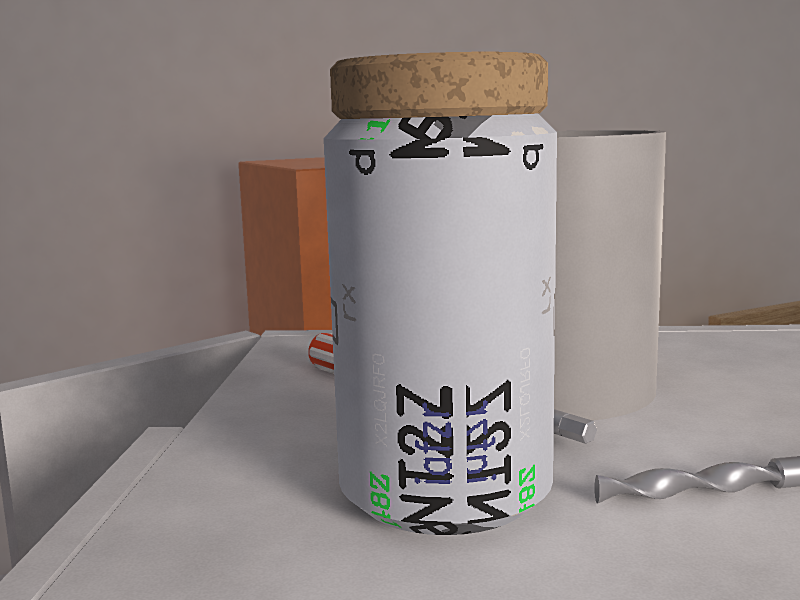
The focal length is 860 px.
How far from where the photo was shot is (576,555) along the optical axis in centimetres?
22.1

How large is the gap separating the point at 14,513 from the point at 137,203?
2628mm

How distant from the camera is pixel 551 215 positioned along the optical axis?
0.227m

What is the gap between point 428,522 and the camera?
0.743 ft

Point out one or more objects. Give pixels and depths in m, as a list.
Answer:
- jar (442, 286): 0.212 m

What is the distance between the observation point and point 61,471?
39.1 centimetres

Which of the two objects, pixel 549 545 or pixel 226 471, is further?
pixel 226 471

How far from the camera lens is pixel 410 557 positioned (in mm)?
222

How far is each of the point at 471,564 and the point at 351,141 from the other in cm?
11.1

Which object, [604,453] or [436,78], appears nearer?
[436,78]

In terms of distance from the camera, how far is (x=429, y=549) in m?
0.226

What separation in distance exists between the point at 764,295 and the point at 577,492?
140.60 inches

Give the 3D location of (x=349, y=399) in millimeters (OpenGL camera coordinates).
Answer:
(-14, -27, -234)

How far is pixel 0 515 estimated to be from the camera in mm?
2978

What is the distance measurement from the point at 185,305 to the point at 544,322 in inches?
112.65

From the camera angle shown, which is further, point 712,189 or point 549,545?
point 712,189

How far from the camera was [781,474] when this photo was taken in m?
0.252

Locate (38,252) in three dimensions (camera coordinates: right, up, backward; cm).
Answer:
(-119.1, 15.6, -283.4)
